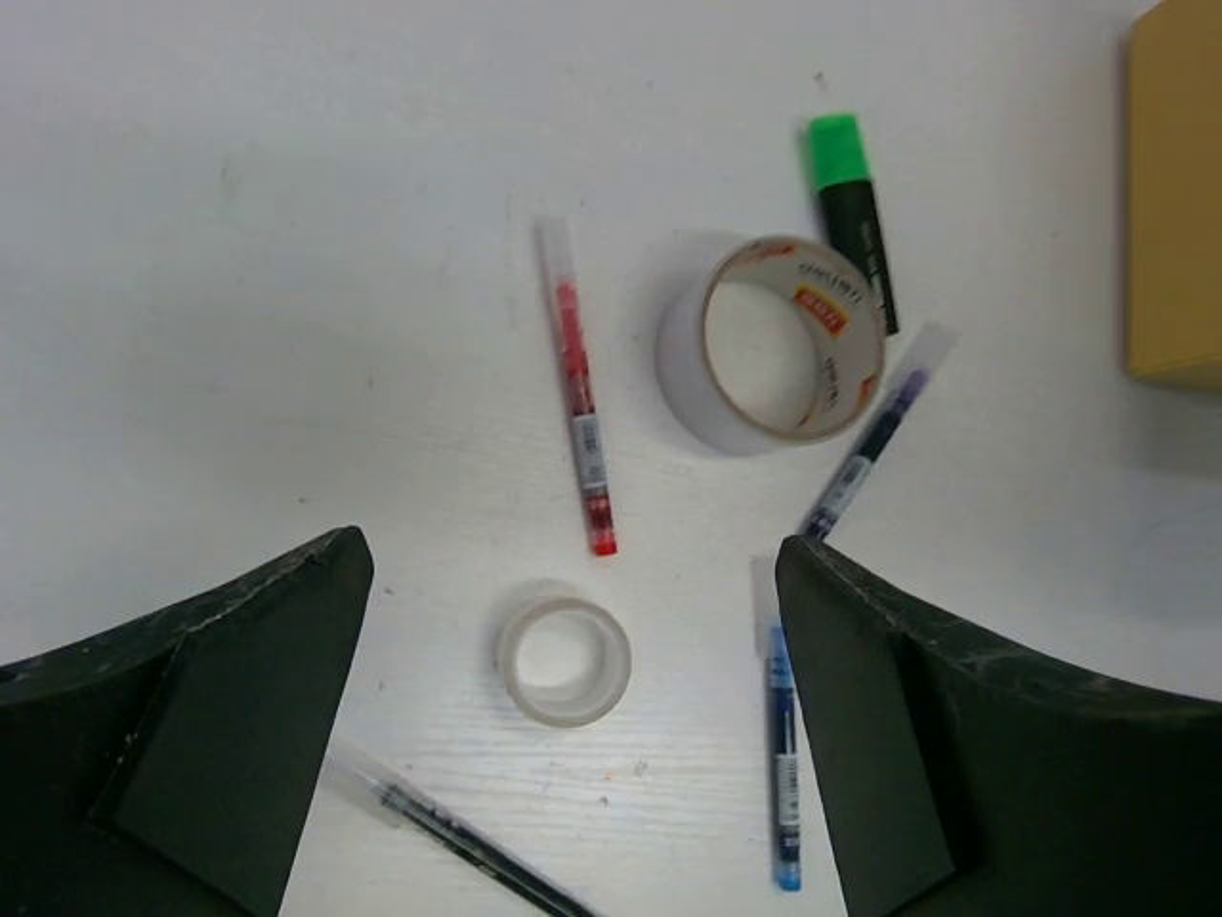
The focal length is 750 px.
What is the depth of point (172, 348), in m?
0.28
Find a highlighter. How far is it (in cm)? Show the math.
Location: (837, 151)
Opposite edges: (828, 231), (878, 221)
Size in the image = √((878 − 828)² + (231 − 221)²) = 51 px
Actual size ≈ 2.3 cm
Distance from the camera = focal length × actual size ÷ size in the image = 750 × 2.3 ÷ 51 = 33.8 cm
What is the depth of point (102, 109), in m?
0.28
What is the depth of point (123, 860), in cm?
7.5
